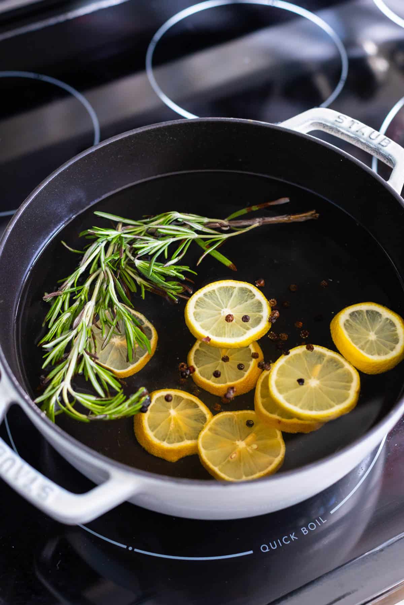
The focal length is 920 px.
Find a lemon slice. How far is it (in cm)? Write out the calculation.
Pixel: (316, 384)
Edge pixels: (269, 375), (358, 393)
Span in pixels = √((358 − 269)² + (393 − 375)²) = 91 px
Physical span ≈ 5.2 cm
Distance = focal length × physical span / span in pixels = 920 × 5.2 / 91 = 52.6 cm
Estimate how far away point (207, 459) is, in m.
0.50
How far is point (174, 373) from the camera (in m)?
0.55
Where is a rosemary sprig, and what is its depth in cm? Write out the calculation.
Pixel: (113, 302)
Edge pixels: (38, 401), (283, 198)
Span in pixels = √((283 − 38)² + (401 − 198)²) = 318 px
Physical span ≈ 19.6 cm
Distance = focal length × physical span / span in pixels = 920 × 19.6 / 318 = 56.7 cm
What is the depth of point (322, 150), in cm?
59.1
